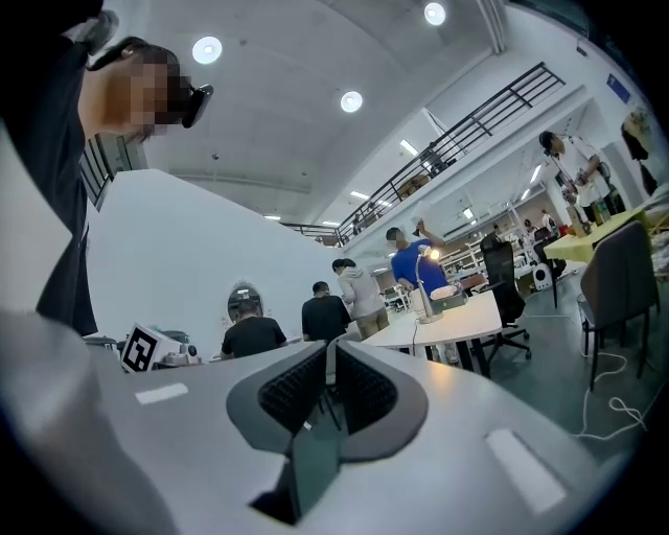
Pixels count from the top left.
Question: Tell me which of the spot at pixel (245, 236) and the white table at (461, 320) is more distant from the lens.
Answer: the spot at pixel (245, 236)

